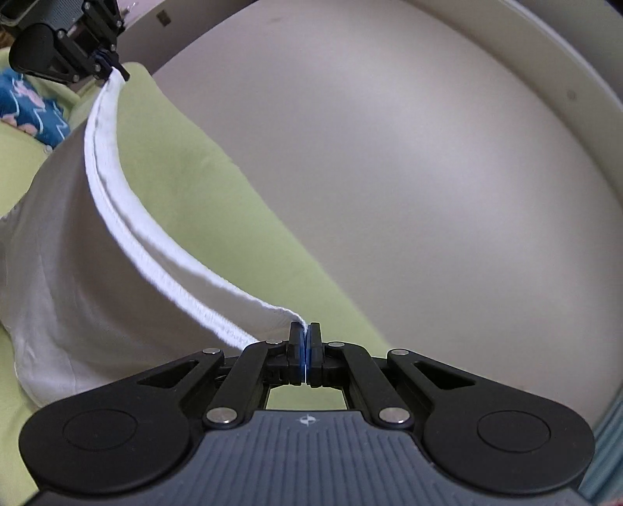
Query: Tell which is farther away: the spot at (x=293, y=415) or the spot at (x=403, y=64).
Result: The spot at (x=403, y=64).
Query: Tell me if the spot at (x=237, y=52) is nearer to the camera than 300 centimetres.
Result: Yes.
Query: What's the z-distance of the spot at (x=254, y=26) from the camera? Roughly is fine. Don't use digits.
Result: One hundred sixteen centimetres.
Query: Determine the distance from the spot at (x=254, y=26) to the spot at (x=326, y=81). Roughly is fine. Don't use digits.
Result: Sixty-six centimetres.
